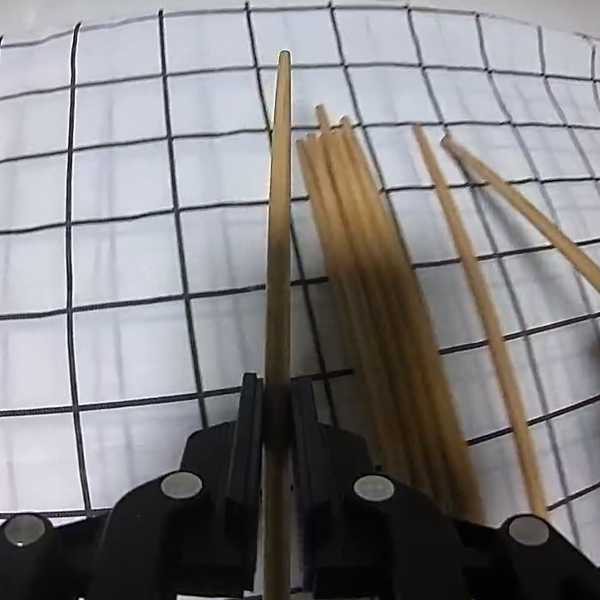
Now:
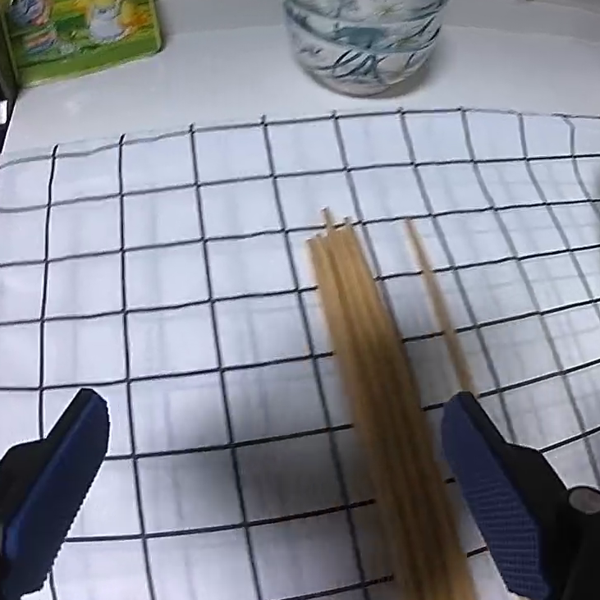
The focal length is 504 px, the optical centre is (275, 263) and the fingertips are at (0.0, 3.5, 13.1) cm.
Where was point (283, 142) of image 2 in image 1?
[269, 31]
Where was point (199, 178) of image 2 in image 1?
[168, 68]
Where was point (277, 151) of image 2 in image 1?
[262, 41]
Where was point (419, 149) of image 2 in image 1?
[428, 51]
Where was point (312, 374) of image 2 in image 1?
[302, 305]
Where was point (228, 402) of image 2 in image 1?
[195, 339]
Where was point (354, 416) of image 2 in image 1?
[356, 357]
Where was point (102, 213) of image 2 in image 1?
[49, 108]
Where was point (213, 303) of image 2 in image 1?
[179, 213]
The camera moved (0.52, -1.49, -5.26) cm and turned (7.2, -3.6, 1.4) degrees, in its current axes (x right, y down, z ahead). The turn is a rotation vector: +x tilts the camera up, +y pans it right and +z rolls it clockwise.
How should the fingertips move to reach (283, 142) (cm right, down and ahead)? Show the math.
Match in image 1: (269, 31)
Lens distortion: too large to triangulate
Depth ~ 31.3 cm
Right of the camera ~ 0.5 cm
Down from the camera ~ -7.7 cm
Offset = (right, down, depth) - fingertips = (0.5, -7.7, 31.3) - (0.0, 3.5, 13.1) = (0.5, -11.2, 18.2) cm
If I closed now, would that point be between the fingertips? no
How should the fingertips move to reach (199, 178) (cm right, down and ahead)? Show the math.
Match in image 1: (168, 68)
Lens distortion: too large to triangulate
Depth ~ 30.2 cm
Right of the camera = (x - centre x) * depth / focal length = (199 - 275) * 30.2 / 504 = -4.6 cm
Down from the camera = (y - centre y) * depth / focal length = (178 - 263) * 30.2 / 504 = -5.1 cm
Offset = (right, down, depth) - fingertips = (-4.6, -5.1, 30.2) - (0.0, 3.5, 13.1) = (-4.6, -8.6, 17.1) cm
If I closed now, would that point be between the fingertips? no
